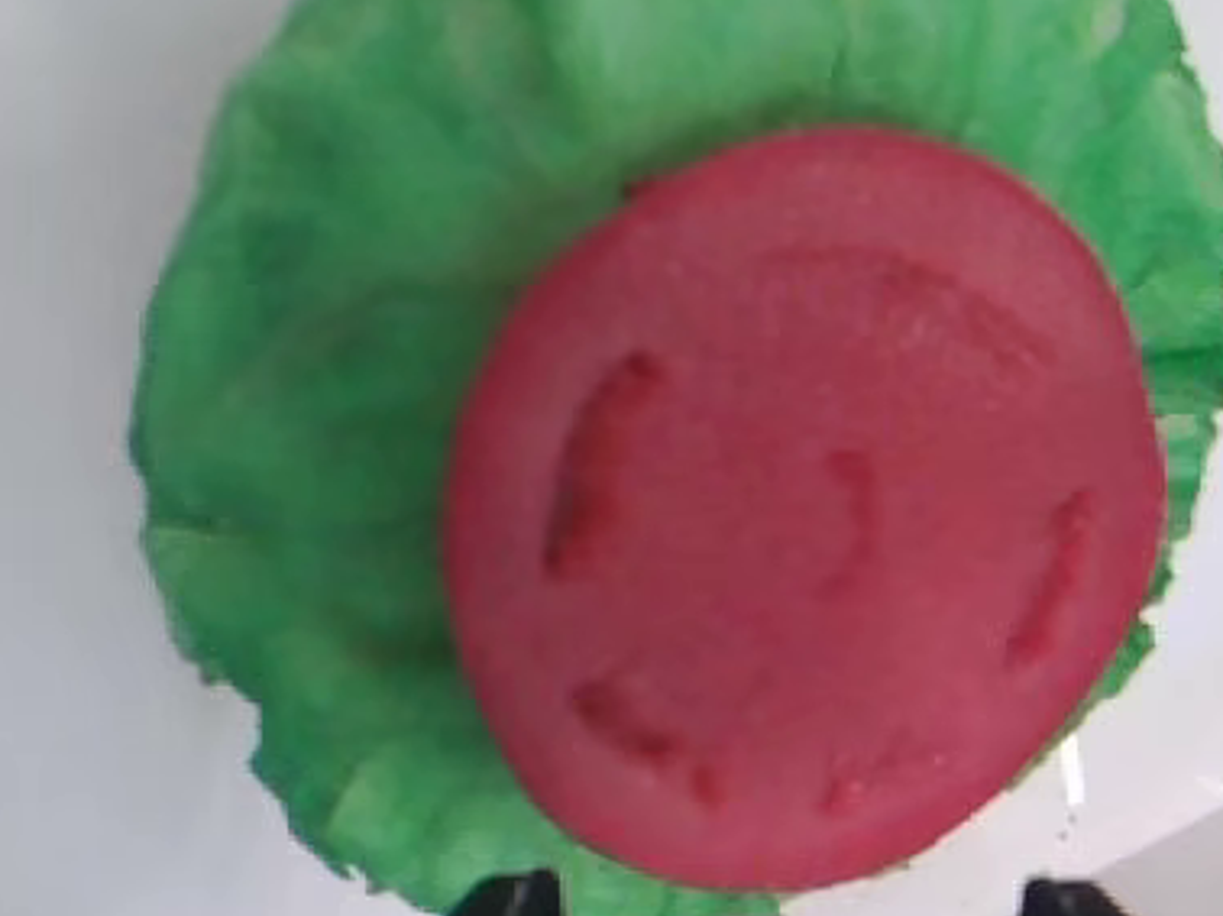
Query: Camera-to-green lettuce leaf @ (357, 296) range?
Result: Estimated at 14 centimetres.
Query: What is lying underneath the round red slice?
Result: A green lettuce leaf is underneath the red slice.
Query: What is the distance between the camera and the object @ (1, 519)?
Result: Estimated at 16 centimetres.
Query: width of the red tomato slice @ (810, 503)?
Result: Roughly 8 centimetres.
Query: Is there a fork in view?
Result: No, there isn't.
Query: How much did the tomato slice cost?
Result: The photo doesn't show what the tomato slice cost, so I can't tell.
